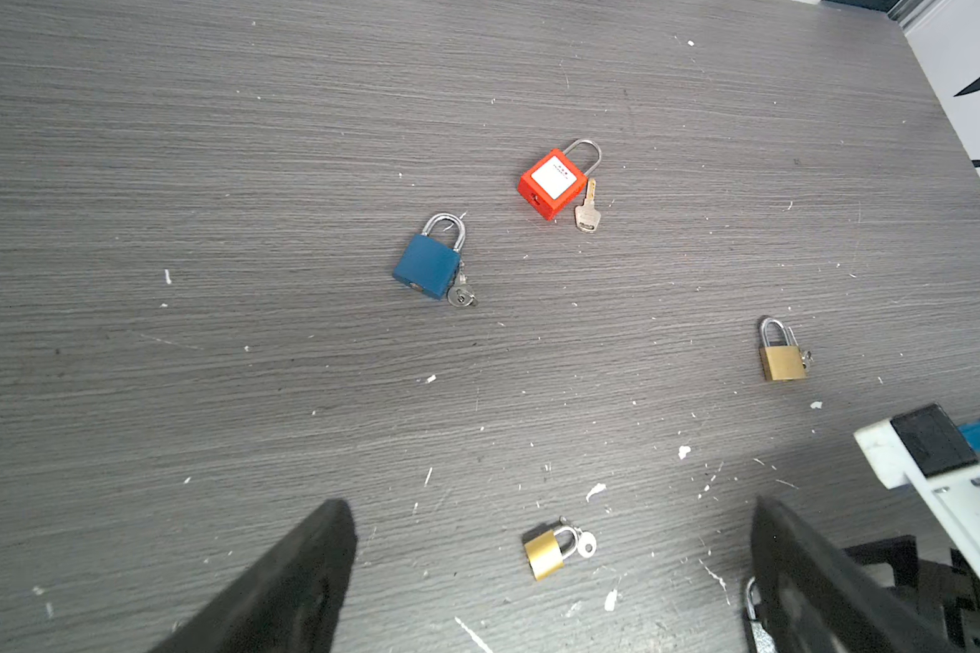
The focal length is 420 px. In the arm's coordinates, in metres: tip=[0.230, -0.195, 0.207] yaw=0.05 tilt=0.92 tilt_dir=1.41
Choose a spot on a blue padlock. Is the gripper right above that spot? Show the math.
Blue padlock: pixel (430, 263)
Spot straight below the gripper: (464, 505)
Error right in the picture ≈ -0.037 m
Error up in the picture ≈ 0.148 m
Picture right, in the arm's axes = (cos(yaw), sin(yaw)) = (cos(0.05), sin(0.05)) = (0.999, 0.050)
Picture up, in the arm's axes = (-sin(yaw), cos(yaw)) = (-0.050, 0.999)
Move = error right · picture right + error up · picture up = -0.037 · (0.999, 0.050) + 0.148 · (-0.050, 0.999) = (-0.044, 0.146) m
Target = tip + move = (0.230, -0.195) + (-0.044, 0.146) = (0.186, -0.049) m
Length of the move = √((-0.044)² + 0.146²) = 0.152 m
Lined up (within 0.02 m)? 0.152 ≥ 0.02, so no
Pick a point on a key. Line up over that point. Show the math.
Key: pixel (588, 216)
Spot straight below the gripper: (464, 505)
Error right in the picture ≈ 0.092 m
Error up in the picture ≈ 0.212 m
Picture right, in the arm's axes = (cos(yaw), sin(yaw)) = (cos(0.05), sin(0.05)) = (0.999, 0.050)
Picture up, in the arm's axes = (-sin(yaw), cos(yaw)) = (-0.050, 0.999)
Move = error right · picture right + error up · picture up = 0.092 · (0.999, 0.050) + 0.212 · (-0.050, 0.999) = (0.081, 0.216) m
Target = tip + move = (0.230, -0.195) + (0.081, 0.216) = (0.311, 0.021) m
Length of the move = √(0.081² + 0.216²) = 0.231 m
Lined up before the move (within 0.02 m)? 0.231 ≥ 0.02, so no
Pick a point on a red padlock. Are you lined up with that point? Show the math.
Red padlock: pixel (554, 180)
Spot straight below the gripper: (464, 505)
Error right in the picture ≈ 0.056 m
Error up in the picture ≈ 0.226 m
Picture right, in the arm's axes = (cos(yaw), sin(yaw)) = (cos(0.05), sin(0.05)) = (0.999, 0.050)
Picture up, in the arm's axes = (-sin(yaw), cos(yaw)) = (-0.050, 0.999)
Move = error right · picture right + error up · picture up = 0.056 · (0.999, 0.050) + 0.226 · (-0.050, 0.999) = (0.045, 0.229) m
Target = tip + move = (0.230, -0.195) + (0.045, 0.229) = (0.275, 0.034) m
Length of the move = √(0.045² + 0.229²) = 0.233 m
Lined up (within 0.02 m)? 0.233 ≥ 0.02, so no
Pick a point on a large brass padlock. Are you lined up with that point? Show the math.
Large brass padlock: pixel (783, 362)
Spot straight below the gripper: (464, 505)
Error right in the picture ≈ 0.259 m
Error up in the picture ≈ 0.098 m
Picture right, in the arm's axes = (cos(yaw), sin(yaw)) = (cos(0.05), sin(0.05)) = (0.999, 0.050)
Picture up, in the arm's axes = (-sin(yaw), cos(yaw)) = (-0.050, 0.999)
Move = error right · picture right + error up · picture up = 0.259 · (0.999, 0.050) + 0.098 · (-0.050, 0.999) = (0.254, 0.111) m
Target = tip + move = (0.230, -0.195) + (0.254, 0.111) = (0.484, -0.084) m
Length of the move = √(0.254² + 0.111²) = 0.277 m
Lined up (within 0.02 m)? 0.277 ≥ 0.02, so no
